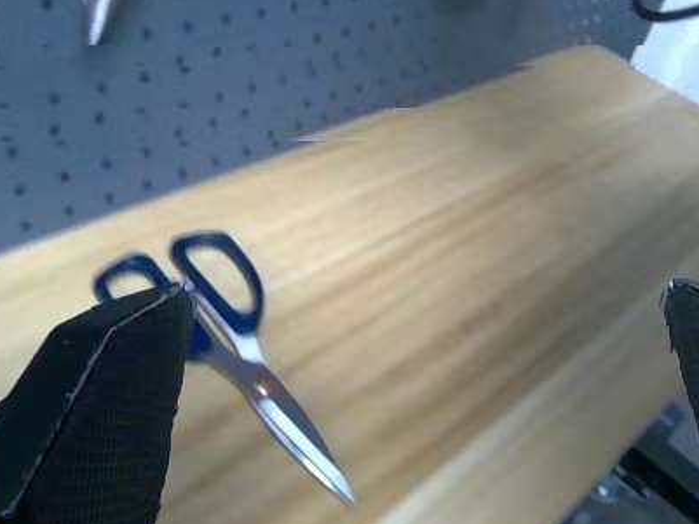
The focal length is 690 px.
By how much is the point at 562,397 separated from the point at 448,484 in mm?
91

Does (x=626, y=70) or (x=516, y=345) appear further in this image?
(x=626, y=70)

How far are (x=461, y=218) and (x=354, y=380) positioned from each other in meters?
0.161

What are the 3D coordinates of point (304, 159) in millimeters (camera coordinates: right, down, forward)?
(-32, -73, 485)

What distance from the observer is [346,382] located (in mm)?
356

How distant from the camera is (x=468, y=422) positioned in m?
0.352

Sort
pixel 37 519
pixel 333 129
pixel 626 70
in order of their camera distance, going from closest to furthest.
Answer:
1. pixel 37 519
2. pixel 333 129
3. pixel 626 70

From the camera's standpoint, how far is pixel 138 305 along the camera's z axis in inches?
3.49

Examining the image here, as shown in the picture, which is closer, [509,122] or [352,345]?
[352,345]

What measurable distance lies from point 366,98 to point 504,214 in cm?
13.5

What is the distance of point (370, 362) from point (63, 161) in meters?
0.196

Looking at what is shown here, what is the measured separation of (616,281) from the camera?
0.451 meters

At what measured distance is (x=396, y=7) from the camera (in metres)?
0.469

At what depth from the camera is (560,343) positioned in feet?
1.319

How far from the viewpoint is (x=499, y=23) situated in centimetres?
56.9

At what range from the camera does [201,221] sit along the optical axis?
42.1 cm

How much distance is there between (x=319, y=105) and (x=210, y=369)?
217mm

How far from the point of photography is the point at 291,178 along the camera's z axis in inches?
18.35

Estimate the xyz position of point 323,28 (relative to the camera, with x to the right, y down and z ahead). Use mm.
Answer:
(-17, -150, 436)

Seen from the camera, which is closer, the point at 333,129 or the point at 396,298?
the point at 396,298

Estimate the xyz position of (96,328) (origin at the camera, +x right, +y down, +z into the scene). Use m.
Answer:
(-0.029, 0.008, 0.080)

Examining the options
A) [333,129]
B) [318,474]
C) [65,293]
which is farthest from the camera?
[333,129]

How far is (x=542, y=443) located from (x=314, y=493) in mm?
122
